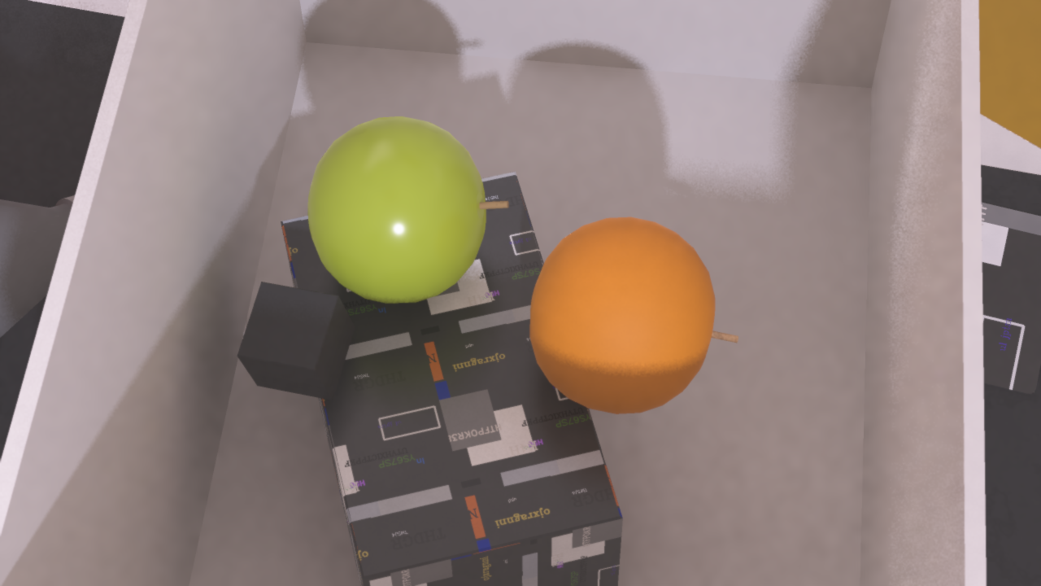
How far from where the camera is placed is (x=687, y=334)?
67.1 centimetres

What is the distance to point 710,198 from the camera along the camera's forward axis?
2.753 ft

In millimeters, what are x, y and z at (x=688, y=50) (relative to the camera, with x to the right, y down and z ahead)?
(72, -105, 862)

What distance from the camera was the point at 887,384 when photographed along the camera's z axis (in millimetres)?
715

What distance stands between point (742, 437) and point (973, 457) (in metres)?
0.25

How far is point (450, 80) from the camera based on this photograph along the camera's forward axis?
0.87m

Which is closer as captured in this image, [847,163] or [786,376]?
[786,376]

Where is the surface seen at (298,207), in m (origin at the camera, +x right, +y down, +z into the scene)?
(-0.093, -0.036, 0.839)

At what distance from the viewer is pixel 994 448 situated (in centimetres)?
77.9

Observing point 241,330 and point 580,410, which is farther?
point 241,330

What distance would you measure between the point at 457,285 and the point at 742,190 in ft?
0.53

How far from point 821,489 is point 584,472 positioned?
0.12 meters

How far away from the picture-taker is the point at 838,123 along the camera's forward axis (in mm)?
860

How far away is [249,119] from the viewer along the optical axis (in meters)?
0.78

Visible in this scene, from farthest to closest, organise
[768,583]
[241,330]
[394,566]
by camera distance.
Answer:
[241,330] > [768,583] > [394,566]

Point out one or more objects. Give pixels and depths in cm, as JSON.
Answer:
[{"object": "box", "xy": [463, 429], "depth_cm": 70.7}]

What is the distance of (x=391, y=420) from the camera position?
709mm

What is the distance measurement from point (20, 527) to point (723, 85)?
0.43 metres
